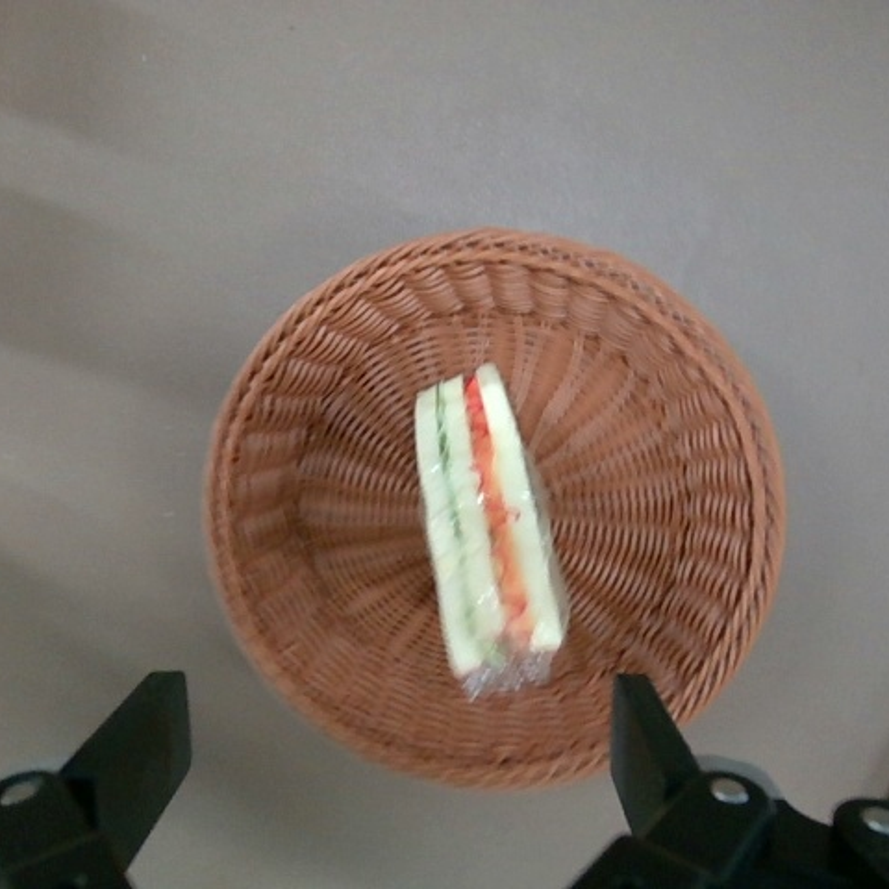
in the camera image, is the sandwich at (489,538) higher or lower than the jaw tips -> Higher
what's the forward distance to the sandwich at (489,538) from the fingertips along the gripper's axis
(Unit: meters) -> 0.151 metres
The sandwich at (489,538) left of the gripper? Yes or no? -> No
